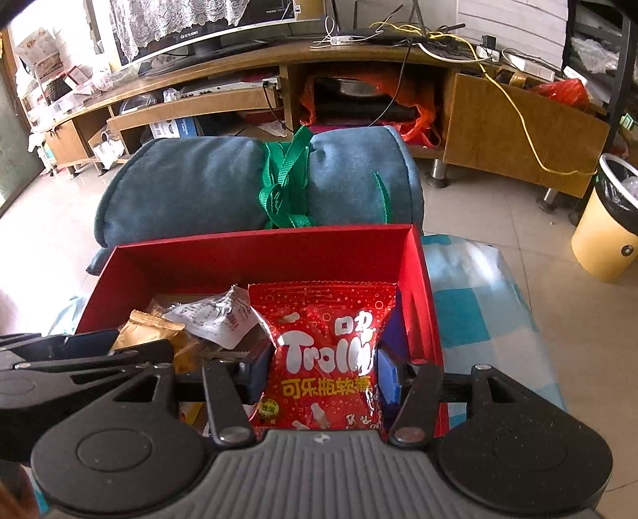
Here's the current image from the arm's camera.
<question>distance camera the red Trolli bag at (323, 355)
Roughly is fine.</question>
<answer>about 0.13 meters</answer>
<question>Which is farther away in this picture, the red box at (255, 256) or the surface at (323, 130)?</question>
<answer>the surface at (323, 130)</answer>
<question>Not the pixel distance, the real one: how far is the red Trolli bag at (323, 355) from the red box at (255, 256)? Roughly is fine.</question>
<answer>about 0.13 meters</answer>
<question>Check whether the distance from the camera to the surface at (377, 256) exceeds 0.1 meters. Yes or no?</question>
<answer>yes</answer>
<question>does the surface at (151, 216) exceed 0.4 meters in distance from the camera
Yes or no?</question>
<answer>no</answer>
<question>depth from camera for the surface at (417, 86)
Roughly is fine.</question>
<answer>about 0.63 meters</answer>
